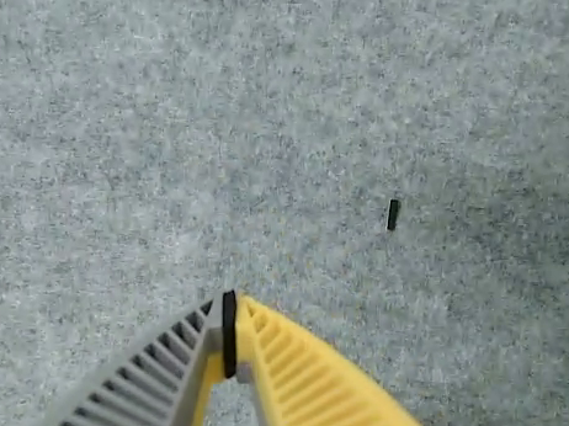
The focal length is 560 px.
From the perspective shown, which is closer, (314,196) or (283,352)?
(283,352)

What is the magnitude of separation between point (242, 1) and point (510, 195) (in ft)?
0.47

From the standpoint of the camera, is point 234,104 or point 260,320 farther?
point 234,104

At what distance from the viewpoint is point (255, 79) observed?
24.7 cm

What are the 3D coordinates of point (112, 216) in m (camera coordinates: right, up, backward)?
(-0.076, -0.001, -0.246)

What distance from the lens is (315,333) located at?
24.0 centimetres

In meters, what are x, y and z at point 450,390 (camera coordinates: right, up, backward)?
(0.069, -0.074, -0.237)

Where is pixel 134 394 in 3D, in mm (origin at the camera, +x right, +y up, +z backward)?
(-25, -31, -93)

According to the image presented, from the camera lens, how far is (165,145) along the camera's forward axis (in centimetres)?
24.7

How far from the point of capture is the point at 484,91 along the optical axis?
9.59 inches

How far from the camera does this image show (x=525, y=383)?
0.774 feet

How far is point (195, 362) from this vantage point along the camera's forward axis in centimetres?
10.5

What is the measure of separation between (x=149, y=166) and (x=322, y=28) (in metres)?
0.10

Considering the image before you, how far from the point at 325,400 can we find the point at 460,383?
15.9 centimetres

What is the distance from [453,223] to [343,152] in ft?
0.18

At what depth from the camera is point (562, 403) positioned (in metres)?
0.23

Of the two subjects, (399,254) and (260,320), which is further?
(399,254)

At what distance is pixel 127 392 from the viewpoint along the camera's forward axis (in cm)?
9.4

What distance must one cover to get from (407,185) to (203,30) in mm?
113

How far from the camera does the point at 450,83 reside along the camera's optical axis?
9.62 inches

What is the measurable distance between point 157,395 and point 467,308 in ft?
0.57
